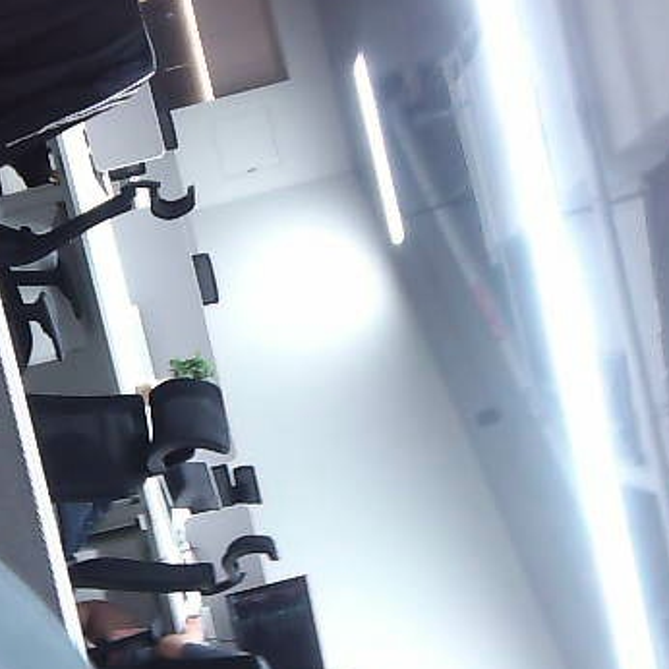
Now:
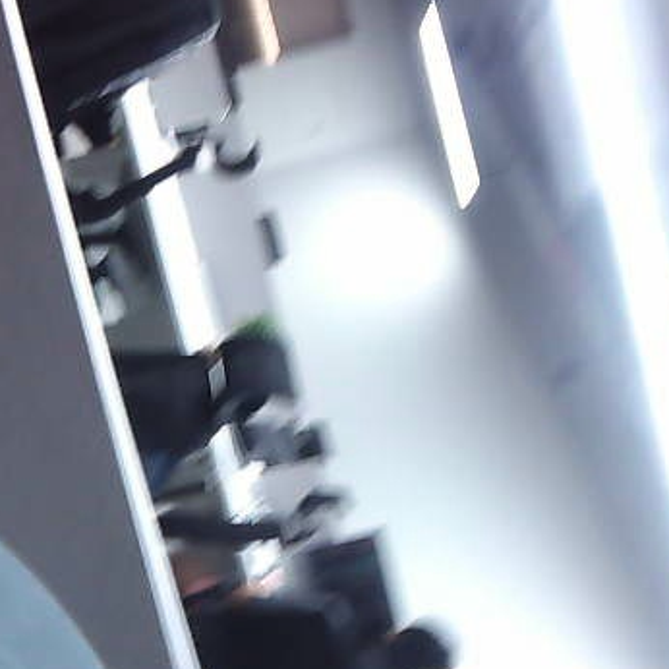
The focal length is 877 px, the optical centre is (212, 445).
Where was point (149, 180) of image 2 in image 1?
[84, 223]
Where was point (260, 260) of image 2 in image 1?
[195, 299]
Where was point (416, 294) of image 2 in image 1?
[344, 340]
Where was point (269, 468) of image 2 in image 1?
[194, 516]
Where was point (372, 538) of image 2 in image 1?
[296, 586]
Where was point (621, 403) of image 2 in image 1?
[539, 448]
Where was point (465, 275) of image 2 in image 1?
[394, 315]
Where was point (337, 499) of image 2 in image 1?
[267, 543]
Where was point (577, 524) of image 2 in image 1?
[498, 566]
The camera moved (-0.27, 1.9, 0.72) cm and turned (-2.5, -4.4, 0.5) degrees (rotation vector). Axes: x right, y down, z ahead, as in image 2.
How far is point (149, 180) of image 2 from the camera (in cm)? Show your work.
In image 1: (84, 223)
Lens distortion: small
With the camera's turn undone = (84, 223) rotated by (2.5, 4.4, -0.5) degrees = (149, 185)
Disparity in y = 185 − 180 = 5 px, too small to triangulate
Depth by eye ≈ 282.6 cm
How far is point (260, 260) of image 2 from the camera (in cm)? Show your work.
In image 1: (195, 299)
Lens distortion: small
With the camera's turn undone = (195, 299) rotated by (2.5, 4.4, -0.5) degrees = (261, 259)
Disparity in x = 261 − 260 = 1 px, too small to triangulate
Depth by eye ≈ 426.3 cm
